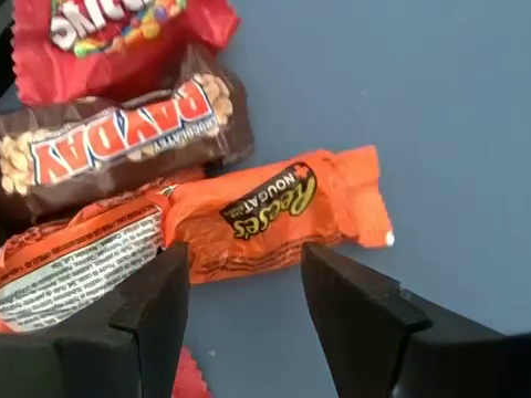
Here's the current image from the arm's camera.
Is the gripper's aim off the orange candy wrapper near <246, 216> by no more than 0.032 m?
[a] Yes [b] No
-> [a]
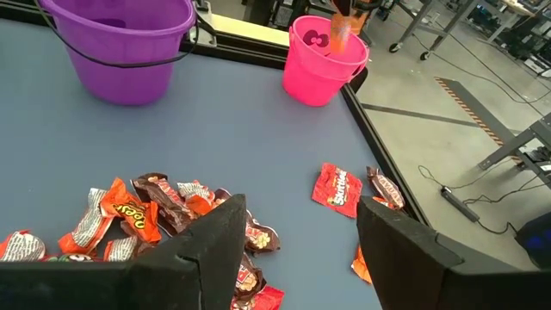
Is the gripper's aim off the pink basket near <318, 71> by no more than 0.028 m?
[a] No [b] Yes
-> [a]
